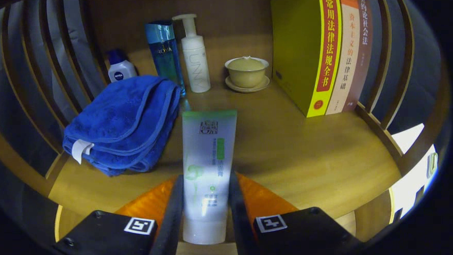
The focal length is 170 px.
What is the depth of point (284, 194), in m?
0.147
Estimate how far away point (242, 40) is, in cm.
32.3
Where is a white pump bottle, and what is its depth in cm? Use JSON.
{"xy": [195, 57], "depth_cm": 30.7}
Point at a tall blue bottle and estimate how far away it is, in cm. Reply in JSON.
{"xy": [165, 53], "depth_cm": 28.5}
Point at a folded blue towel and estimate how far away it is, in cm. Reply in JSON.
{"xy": [122, 122], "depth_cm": 19.8}
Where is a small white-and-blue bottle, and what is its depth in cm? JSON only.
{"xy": [120, 67], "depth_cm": 32.1}
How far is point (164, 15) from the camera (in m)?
0.288
